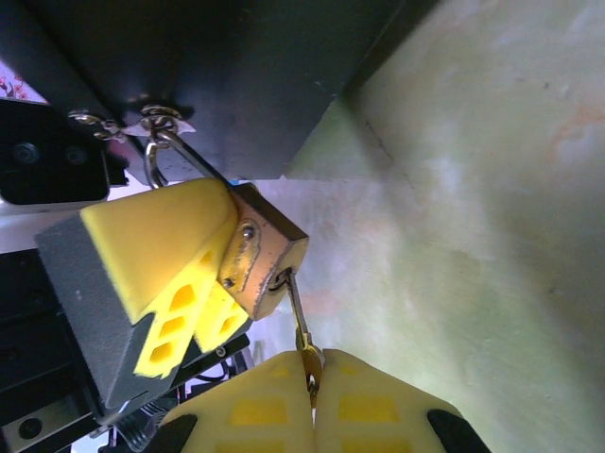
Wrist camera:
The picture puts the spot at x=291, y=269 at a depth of 9.9 cm.
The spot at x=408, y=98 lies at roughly 10.7 cm from the camera.
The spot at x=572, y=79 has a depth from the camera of 6.2 cm.
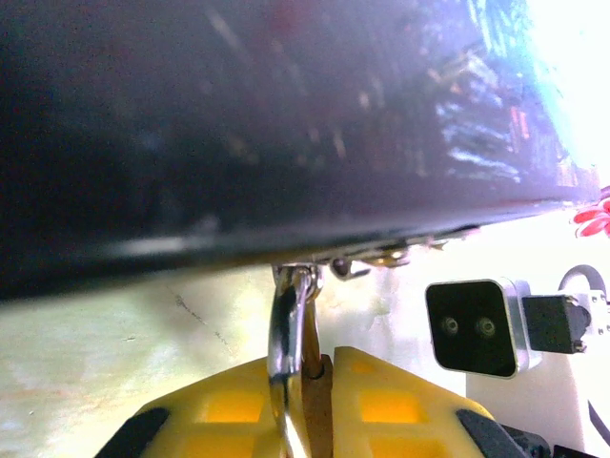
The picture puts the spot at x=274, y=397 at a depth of 6.7 cm.
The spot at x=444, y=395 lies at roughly 6.8 cm from the camera.
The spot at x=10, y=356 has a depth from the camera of 8.4 cm.
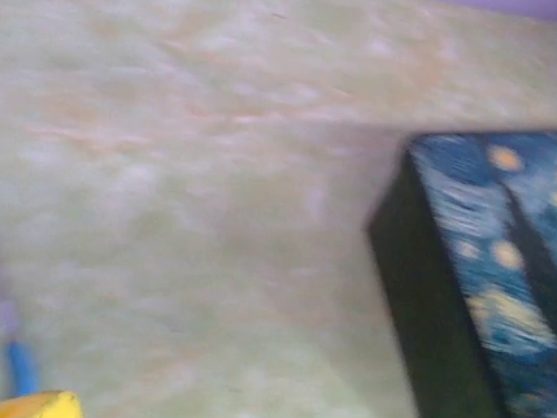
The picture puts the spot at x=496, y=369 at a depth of 20.7 cm.
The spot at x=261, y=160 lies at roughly 35.7 cm from the camera.
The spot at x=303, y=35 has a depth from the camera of 43.5 cm.
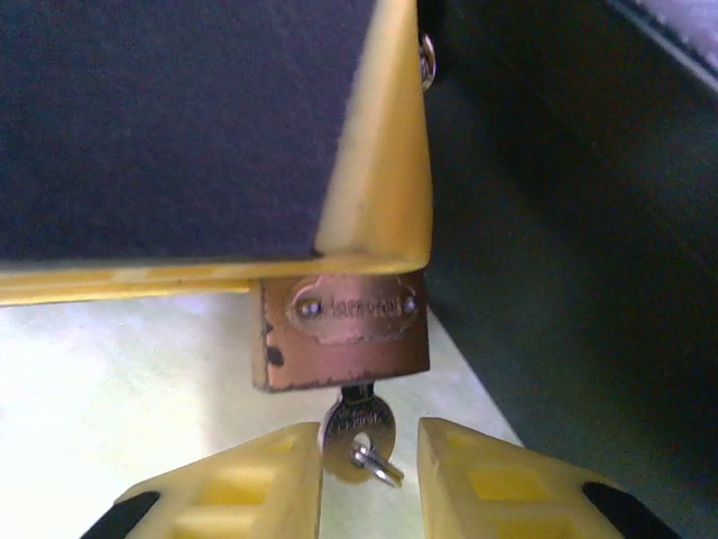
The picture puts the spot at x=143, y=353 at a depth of 10.5 cm.
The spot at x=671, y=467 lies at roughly 6.8 cm from the camera.
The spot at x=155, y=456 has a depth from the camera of 9.5 cm.
